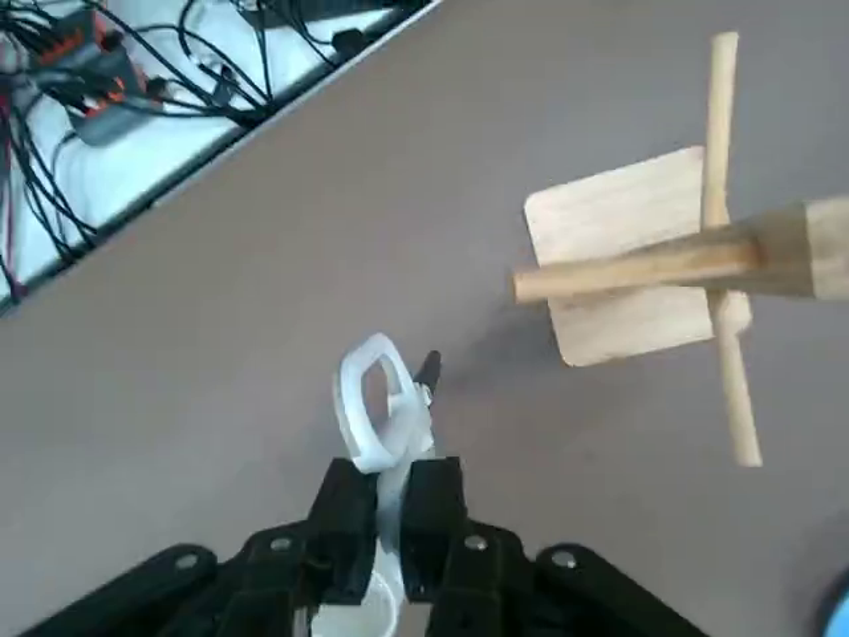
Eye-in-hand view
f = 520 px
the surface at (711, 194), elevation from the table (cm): 22.6
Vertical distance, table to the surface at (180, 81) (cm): 0.0
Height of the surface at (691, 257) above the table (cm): 31.6
